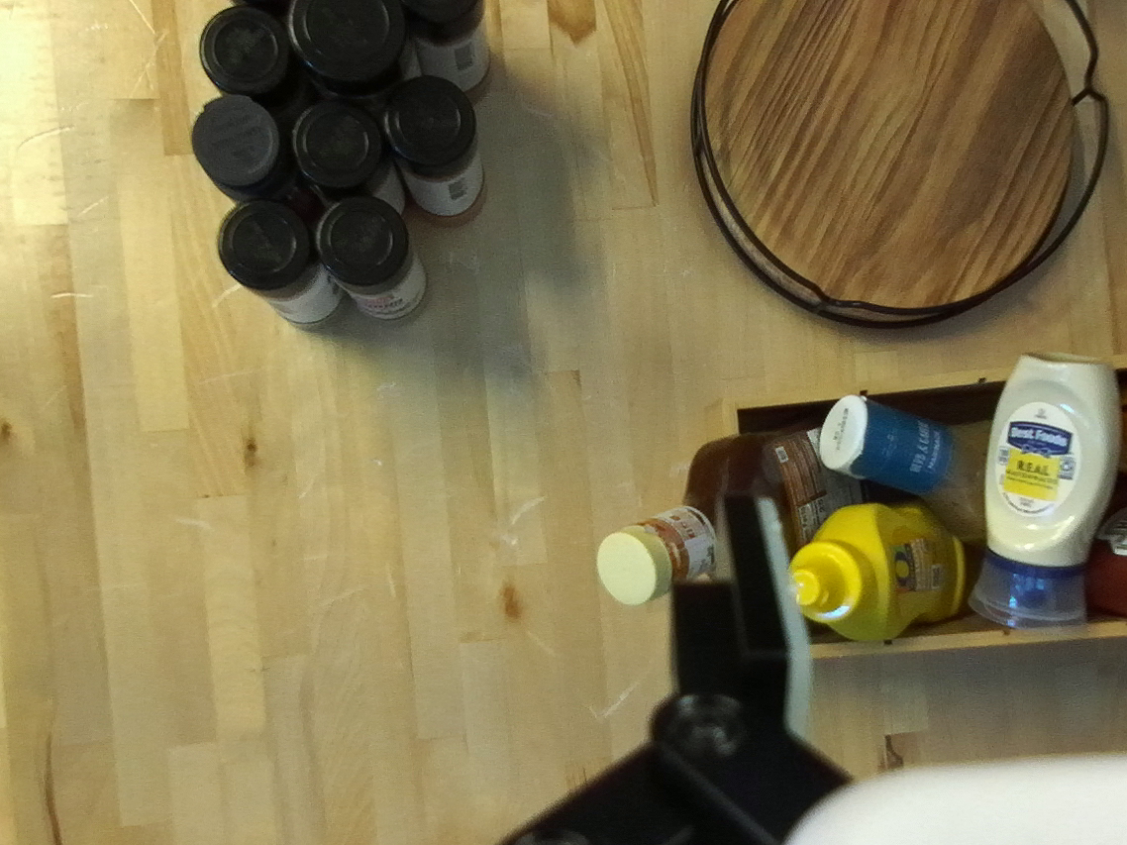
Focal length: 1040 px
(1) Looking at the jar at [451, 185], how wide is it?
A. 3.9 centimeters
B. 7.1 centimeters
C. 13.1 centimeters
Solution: A
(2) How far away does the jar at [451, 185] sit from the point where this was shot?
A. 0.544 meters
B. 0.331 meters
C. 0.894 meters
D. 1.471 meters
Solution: A
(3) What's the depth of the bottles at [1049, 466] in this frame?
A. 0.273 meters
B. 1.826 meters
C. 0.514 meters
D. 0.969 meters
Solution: C
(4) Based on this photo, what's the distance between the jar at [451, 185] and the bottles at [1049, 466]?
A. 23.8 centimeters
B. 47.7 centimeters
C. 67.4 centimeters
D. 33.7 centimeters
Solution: D
